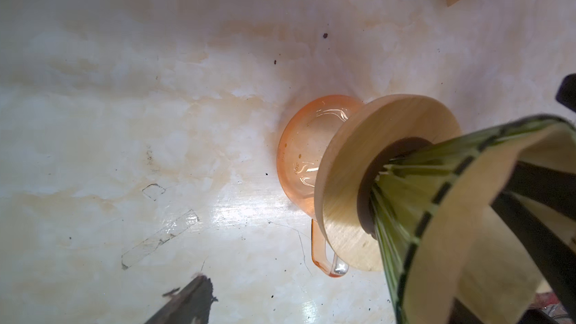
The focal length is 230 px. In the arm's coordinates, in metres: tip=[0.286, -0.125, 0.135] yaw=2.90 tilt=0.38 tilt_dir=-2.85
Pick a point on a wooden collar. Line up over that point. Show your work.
Wooden collar: pixel (348, 164)
Where the gripper would land: (262, 183)
Gap right in the image ~ 0.029 m
Gap up in the image ~ 0.041 m
Image right, in the arm's axes = (cos(yaw), sin(yaw)) = (cos(2.90), sin(2.90)) = (-0.971, 0.239)
Image up, in the arm's axes = (-sin(yaw), cos(yaw)) = (-0.239, -0.971)
Move = gap right * image right + gap up * image up = 0.029 * (-0.971, 0.239) + 0.041 * (-0.239, -0.971) = (-0.038, -0.033) m
Target = tip + move = (0.286, -0.125) + (-0.038, -0.033) = (0.248, -0.158) m
Distance to move = sqrt((-0.038)**2 + (-0.033)**2) = 0.050 m
Lined up to begin with (within 0.02 m)? 0.050 >= 0.02, so no
